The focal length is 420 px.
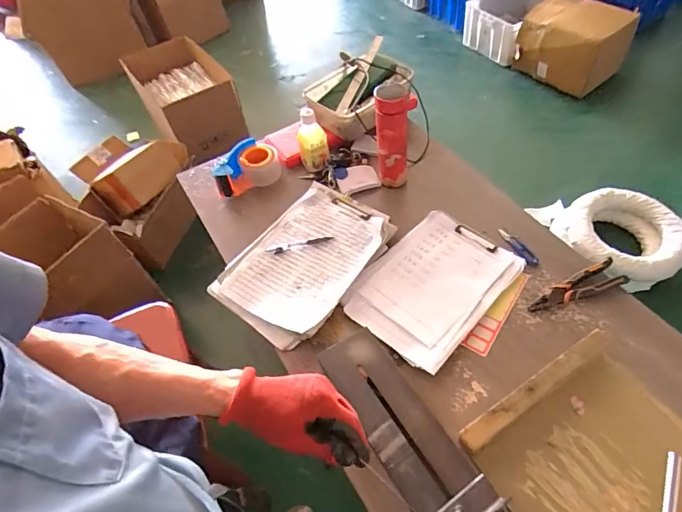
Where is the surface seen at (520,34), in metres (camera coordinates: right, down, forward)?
(0.760, -0.931, 1.722)

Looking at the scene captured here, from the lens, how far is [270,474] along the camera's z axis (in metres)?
1.150

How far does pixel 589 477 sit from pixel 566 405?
0.099 metres

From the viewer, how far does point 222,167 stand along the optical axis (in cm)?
95.2

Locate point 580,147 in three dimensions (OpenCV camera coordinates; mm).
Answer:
(975, -439, 1623)

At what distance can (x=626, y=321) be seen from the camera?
674 millimetres

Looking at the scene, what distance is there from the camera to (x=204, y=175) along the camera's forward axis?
1.052 m

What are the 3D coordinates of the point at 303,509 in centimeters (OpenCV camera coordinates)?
(-10.0, 68.7, 112.2)

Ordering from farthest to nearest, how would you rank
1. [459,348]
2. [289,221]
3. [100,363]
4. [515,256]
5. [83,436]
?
[289,221] → [515,256] → [459,348] → [100,363] → [83,436]

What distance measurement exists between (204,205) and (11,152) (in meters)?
1.048

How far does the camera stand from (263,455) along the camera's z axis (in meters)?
1.173

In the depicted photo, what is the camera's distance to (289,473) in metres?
1.167

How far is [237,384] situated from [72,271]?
1.225 meters

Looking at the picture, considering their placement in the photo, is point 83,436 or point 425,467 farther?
point 425,467

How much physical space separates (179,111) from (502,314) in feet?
5.300

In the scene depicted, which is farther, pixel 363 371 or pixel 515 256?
pixel 515 256

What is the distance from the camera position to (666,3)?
192.8 cm

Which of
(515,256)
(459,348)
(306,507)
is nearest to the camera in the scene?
(459,348)

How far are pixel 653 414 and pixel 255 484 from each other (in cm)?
94.8

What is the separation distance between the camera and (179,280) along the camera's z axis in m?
1.675

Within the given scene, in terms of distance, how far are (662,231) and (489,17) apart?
1.215 m

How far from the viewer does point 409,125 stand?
1050 millimetres

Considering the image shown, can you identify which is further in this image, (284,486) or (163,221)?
(163,221)
